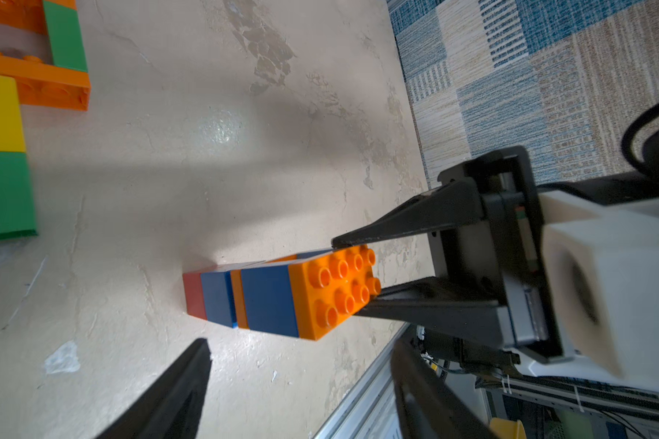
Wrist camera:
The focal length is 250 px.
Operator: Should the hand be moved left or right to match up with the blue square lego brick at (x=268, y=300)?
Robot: Left.
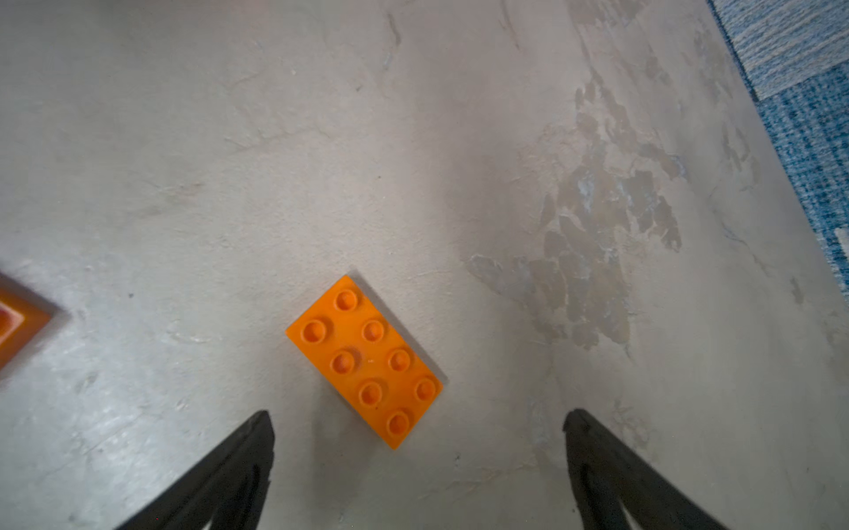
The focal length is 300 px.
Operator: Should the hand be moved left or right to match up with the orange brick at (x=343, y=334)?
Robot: Left.
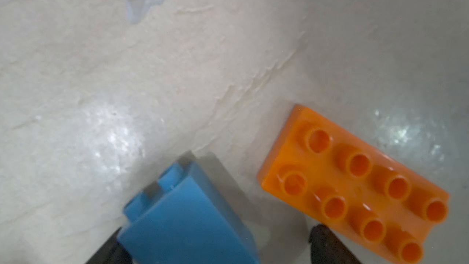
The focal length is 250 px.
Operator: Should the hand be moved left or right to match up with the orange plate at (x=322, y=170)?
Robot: Right.
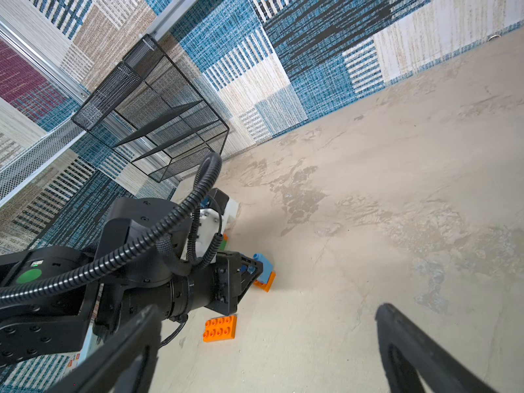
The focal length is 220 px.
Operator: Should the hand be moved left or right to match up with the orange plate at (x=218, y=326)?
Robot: Left.
